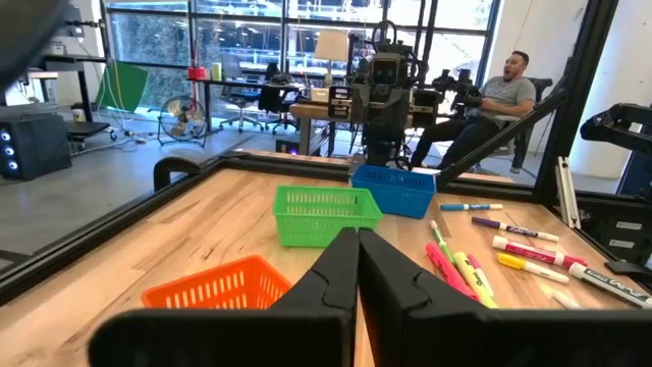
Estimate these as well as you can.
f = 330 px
Camera-to-point 444,29 range?
~404.2 centimeters
Determine whether point 202,48 or point 561,290 is closer to the camera.
point 561,290
In the actual world, point 444,29 is how far from point 202,48?
~312.4 centimeters
Tell me how far into the scene point 442,232 sits, measured from the camera.
~54.8 centimeters
how far apart point 442,232 and point 550,248
~16.7 centimeters
distance from camera to point 467,49?
~405.6 centimeters
